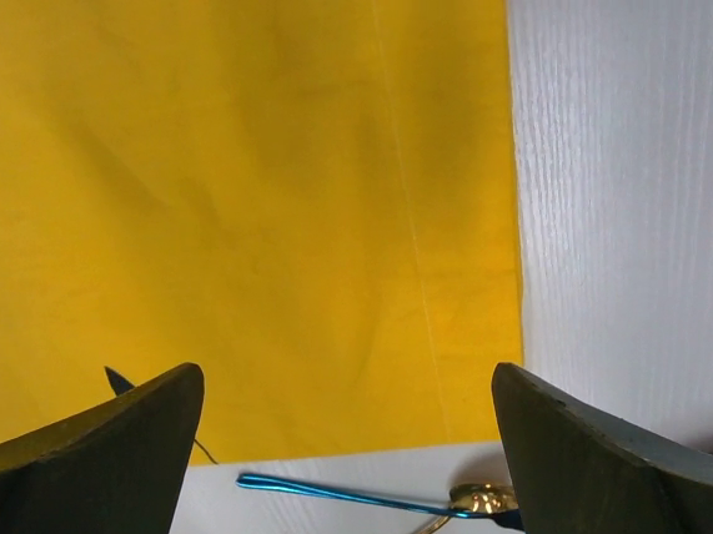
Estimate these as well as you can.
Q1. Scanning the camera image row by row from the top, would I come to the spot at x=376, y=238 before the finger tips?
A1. Yes.

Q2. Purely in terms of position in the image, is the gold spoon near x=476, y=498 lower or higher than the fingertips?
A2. The gold spoon near x=476, y=498 is lower in the image.

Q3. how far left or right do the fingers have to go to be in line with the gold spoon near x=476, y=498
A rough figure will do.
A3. It's 7 centimetres to the right.

